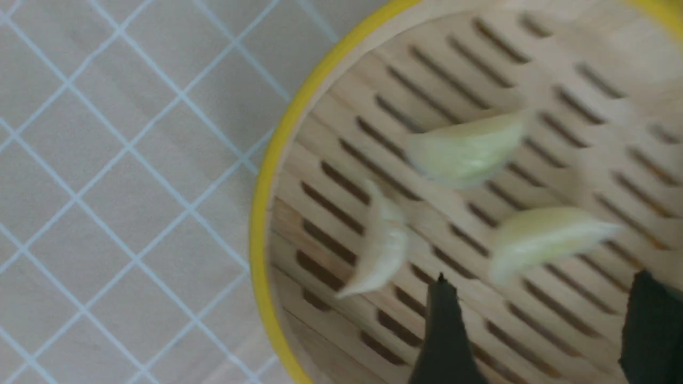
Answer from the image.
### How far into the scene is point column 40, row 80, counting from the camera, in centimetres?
26.4

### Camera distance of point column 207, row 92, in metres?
0.263

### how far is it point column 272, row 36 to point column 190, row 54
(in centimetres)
4.5

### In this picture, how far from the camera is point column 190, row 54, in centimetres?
26.2

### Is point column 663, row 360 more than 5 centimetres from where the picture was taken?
yes

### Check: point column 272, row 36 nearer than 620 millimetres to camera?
yes

